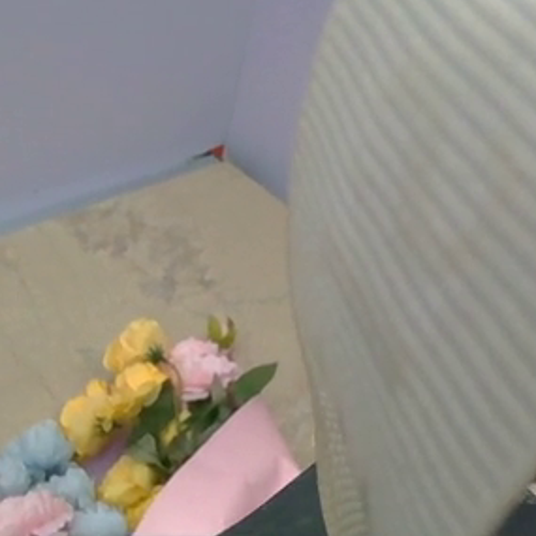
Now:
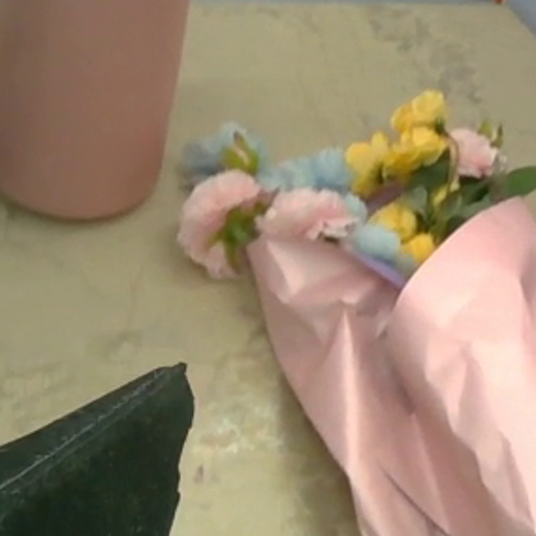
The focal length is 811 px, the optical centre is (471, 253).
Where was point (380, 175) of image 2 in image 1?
[103, 429]
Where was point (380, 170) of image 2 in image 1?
[101, 423]
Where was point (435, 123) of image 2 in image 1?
[150, 354]
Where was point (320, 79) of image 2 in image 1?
[26, 325]
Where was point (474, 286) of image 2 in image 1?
out of view
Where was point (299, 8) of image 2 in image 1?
out of view
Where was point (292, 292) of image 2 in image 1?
out of view
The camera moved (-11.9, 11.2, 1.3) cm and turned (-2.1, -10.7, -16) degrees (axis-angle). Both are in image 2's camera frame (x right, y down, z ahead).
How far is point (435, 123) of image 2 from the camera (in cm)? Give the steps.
In image 1: (150, 354)
Lens distortion: small
With the camera's turn undone = (150, 354) rotated by (2.1, 10.7, 16) degrees = (303, 253)
Shift in x = 303 − 435 = -132 px
Pixels from centre = 303 − 471 = -168 px
Depth = (focal length × move right − pixels from centre × move ahead) ÷ shift = (811 × (-11.9) − (-168) × 1.3) ÷ (-132) = (-9650.9 − (-218.4)) ÷ (-132) = -9432.5 ÷ (-132) = 71.5 cm
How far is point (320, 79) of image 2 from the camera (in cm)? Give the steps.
In image 1: (26, 325)
Lens distortion: small
With the camera's turn undone = (26, 325) rotated by (2.1, 10.7, 16) degrees = (207, 195)
Shift in y = 195 − 79 = 116 px
Pixels from centre = 195 − 253 = -58 px
Depth = (focal length × move down − pixels from centre × move ahead) ÷ shift = (811 × 11.2 − (-58) × 1.3) ÷ 116 = (9083.2 − (-75.4)) ÷ 116 = 9158.6 ÷ 116 = 79.0 cm
